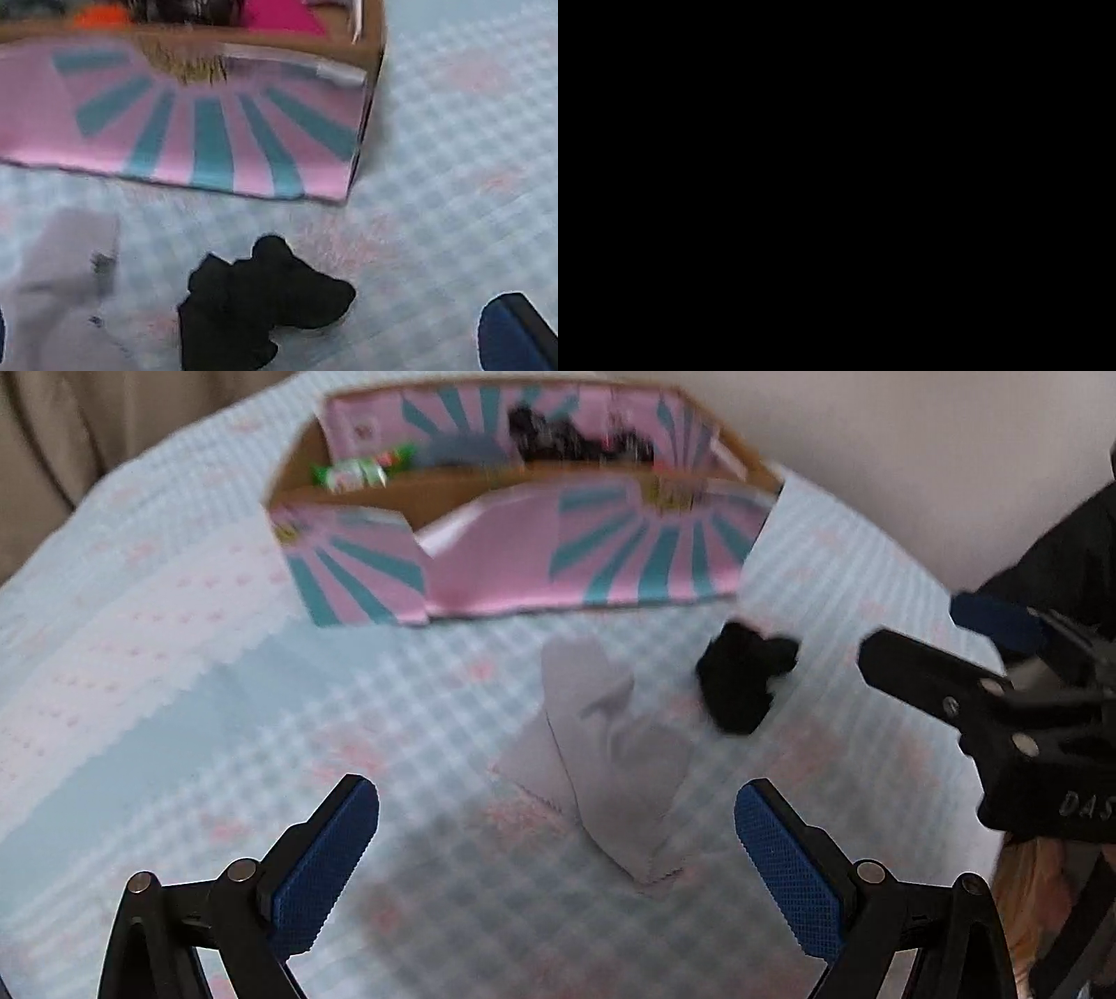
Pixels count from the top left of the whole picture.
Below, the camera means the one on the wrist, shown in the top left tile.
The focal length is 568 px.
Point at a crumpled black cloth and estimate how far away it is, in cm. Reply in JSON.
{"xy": [255, 320], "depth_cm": 22.6}
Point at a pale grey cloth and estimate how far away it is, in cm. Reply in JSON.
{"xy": [62, 338], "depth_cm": 24.5}
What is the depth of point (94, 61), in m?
0.258
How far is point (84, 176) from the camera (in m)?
0.319
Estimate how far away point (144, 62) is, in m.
0.254
